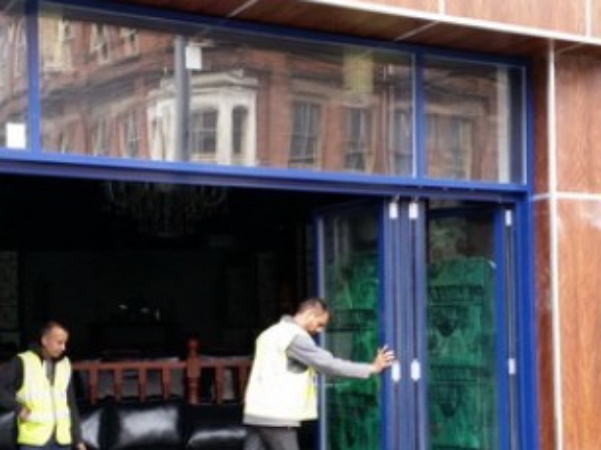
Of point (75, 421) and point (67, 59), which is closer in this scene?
point (67, 59)

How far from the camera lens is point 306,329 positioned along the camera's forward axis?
694 cm

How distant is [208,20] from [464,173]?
1.96m

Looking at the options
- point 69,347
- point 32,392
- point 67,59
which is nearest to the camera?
point 67,59

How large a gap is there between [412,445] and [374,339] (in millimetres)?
709

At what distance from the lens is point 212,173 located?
20.0 feet

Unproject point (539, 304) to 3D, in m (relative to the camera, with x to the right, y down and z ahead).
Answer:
(1.50, 0.50, 7.11)

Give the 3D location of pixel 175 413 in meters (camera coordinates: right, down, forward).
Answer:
(-0.93, 1.40, 8.22)

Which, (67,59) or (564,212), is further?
(564,212)

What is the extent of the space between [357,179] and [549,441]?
2066mm

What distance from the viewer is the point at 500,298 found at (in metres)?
7.24

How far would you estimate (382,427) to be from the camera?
6.84m

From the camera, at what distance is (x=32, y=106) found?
560 centimetres

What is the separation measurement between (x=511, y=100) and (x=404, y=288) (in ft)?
4.77

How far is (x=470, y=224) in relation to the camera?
736 cm

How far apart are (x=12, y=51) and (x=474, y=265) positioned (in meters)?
3.32

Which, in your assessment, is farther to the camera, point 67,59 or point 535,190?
point 535,190

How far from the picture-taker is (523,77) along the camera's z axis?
23.9 feet

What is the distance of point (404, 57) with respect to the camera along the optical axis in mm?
6919

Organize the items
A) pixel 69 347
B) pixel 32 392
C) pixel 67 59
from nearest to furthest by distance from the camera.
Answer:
pixel 67 59 → pixel 32 392 → pixel 69 347

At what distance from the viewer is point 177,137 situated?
19.8 feet

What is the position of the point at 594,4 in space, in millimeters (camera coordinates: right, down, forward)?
(1790, -1343, 6936)

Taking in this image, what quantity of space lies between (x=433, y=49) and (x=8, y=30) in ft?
8.74
